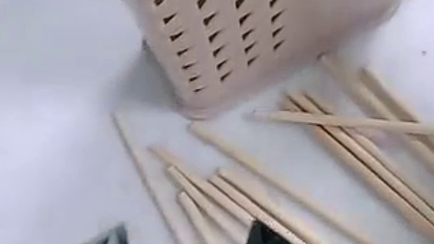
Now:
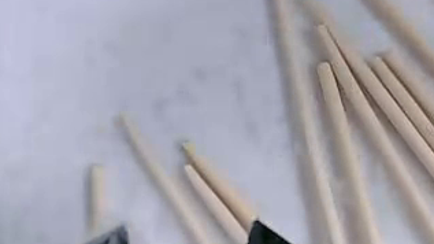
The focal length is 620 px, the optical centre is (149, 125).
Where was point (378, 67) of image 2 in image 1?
[217, 182]
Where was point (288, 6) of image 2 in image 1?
[144, 157]
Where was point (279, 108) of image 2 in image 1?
[163, 234]
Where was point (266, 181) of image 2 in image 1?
out of view
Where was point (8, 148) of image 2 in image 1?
out of view
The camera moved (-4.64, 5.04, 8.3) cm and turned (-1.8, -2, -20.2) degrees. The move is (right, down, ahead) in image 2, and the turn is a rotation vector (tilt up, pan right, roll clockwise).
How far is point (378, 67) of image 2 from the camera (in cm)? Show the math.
Match in image 1: (217, 182)
Lens distortion: small
With the camera's turn undone = (217, 182) rotated by (1.8, 2, 20.2) degrees = (218, 187)
Disparity in x = 218 − 378 = -160 px
Pixels from centre = 218 − 149 = 69 px
Depth = (focal length × move right − pixels from centre × move ahead) / disparity = (620 × (-4.64) − 69 × 8.3) / (-160) = (-2876.8 − 572.7) / (-160) = -3449.5 / (-160) = 21.6 cm
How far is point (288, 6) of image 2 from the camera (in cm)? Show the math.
Match in image 1: (144, 157)
Lens distortion: small
With the camera's turn undone = (144, 157) rotated by (1.8, 2, 20.2) degrees = (158, 138)
Disparity in y = 138 − 6 = 132 px
Pixels from centre = 138 − 125 = 13 px
Depth = (focal length × move down − pixels from centre × move ahead) / disparity = (620 × 5.04 − 13 × 8.3) / 132 = (3124.8 − 107.9) / 132 = 3016.9 / 132 = 22.9 cm
